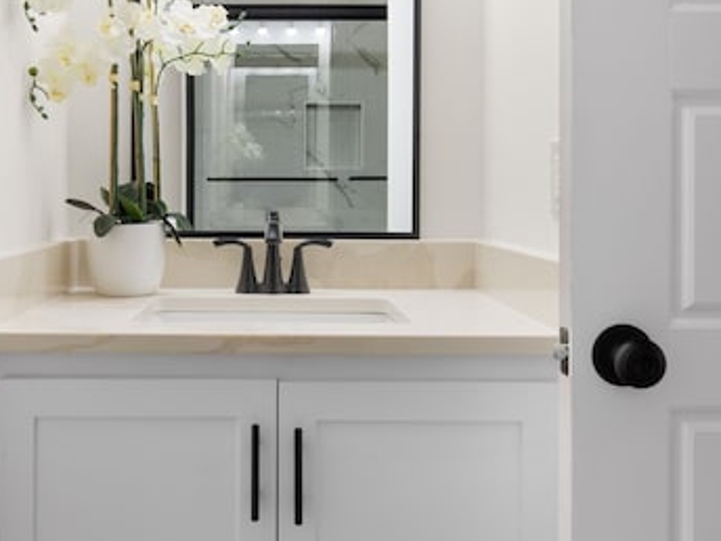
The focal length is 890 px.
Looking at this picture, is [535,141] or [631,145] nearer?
[631,145]

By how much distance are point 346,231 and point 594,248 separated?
3.13ft

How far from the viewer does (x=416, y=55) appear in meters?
1.94

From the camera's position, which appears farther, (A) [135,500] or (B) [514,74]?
(B) [514,74]

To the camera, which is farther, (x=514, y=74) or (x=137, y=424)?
(x=514, y=74)

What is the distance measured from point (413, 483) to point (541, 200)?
564 mm

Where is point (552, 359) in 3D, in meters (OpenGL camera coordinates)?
(0.28, -0.13, -1.35)

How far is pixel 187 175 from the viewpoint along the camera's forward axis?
1.91 metres

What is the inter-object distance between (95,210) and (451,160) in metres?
0.78

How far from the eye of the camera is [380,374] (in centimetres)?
132

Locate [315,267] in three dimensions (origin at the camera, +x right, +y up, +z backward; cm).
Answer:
(-10, 1, -194)

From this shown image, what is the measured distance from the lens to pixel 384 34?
194cm

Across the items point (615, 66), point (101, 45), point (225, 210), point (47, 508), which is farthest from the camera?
point (225, 210)

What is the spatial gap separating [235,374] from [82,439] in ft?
0.79

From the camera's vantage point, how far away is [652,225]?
41.6 inches

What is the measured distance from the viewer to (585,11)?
3.39ft

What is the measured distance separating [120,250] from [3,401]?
0.49 meters

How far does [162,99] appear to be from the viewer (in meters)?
1.86

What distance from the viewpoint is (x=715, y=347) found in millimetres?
1073

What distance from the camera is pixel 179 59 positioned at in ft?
5.51

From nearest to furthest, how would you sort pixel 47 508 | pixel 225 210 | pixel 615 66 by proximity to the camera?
pixel 615 66, pixel 47 508, pixel 225 210

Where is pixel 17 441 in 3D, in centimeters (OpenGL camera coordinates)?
(-50, -25, -128)

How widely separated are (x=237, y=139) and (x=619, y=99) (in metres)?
1.04
